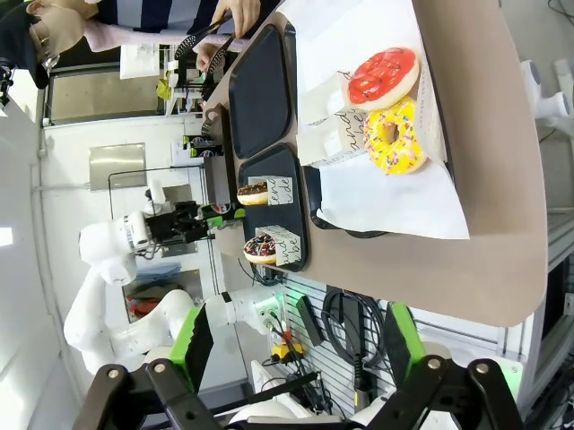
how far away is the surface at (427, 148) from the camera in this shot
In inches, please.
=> 11 inches
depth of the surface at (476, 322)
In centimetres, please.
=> 31 centimetres
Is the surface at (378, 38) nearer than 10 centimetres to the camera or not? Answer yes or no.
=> no
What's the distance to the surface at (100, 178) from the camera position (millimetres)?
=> 2496 millimetres
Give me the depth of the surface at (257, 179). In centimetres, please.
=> 68 centimetres
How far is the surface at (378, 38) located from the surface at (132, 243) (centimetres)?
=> 61 centimetres
